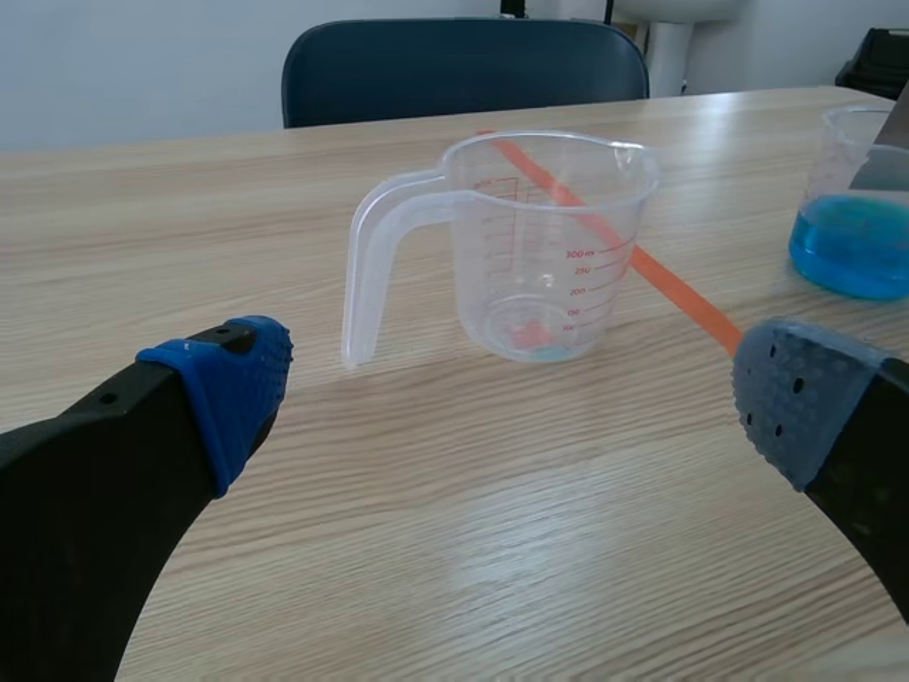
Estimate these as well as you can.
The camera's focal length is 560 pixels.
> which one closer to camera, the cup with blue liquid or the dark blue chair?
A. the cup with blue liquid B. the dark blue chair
A. the cup with blue liquid
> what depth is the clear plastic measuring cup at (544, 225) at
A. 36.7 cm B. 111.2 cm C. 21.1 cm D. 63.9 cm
C. 21.1 cm
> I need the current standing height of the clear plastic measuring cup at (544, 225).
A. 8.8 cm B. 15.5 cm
A. 8.8 cm
